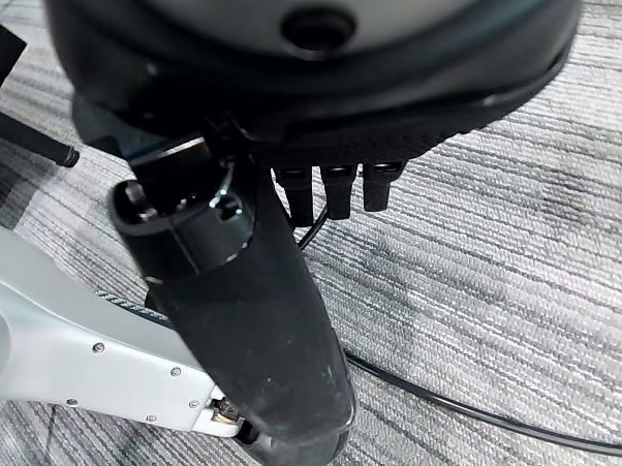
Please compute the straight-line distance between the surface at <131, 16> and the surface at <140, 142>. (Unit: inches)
0.9 in

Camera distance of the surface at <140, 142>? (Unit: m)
0.060 m

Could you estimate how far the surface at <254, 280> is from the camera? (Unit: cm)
7.0 cm

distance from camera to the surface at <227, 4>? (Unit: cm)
4.1 cm

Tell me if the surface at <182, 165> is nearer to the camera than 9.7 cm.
yes

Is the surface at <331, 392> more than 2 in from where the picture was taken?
yes

